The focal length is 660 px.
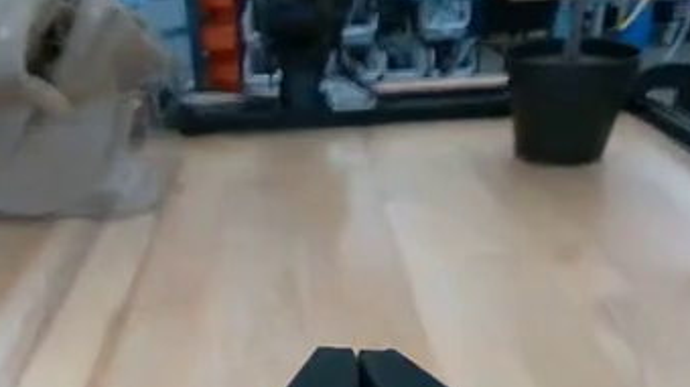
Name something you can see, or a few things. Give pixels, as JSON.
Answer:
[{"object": "bottom transparent bin", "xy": [116, 187]}]

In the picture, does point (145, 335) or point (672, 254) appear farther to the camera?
point (672, 254)

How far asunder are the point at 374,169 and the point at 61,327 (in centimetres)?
33.8

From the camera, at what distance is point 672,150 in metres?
0.66

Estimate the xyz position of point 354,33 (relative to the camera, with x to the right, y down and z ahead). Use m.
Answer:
(0.024, -0.563, 2.394)

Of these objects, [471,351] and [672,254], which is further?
[672,254]

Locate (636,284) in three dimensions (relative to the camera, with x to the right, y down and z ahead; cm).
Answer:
(18.9, 6.1, 44.2)

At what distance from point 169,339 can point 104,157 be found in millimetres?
224

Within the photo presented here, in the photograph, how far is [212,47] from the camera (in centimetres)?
276.6

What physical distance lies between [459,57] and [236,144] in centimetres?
180.0

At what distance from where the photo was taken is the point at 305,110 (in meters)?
0.76

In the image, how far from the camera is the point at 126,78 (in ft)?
1.79

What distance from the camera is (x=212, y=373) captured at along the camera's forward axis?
0.36 meters

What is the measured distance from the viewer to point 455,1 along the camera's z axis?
2305 mm

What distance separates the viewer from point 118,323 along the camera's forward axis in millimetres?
406

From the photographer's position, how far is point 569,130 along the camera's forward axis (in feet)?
2.04

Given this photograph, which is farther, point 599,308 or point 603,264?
point 603,264

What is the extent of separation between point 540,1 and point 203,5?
1292 millimetres
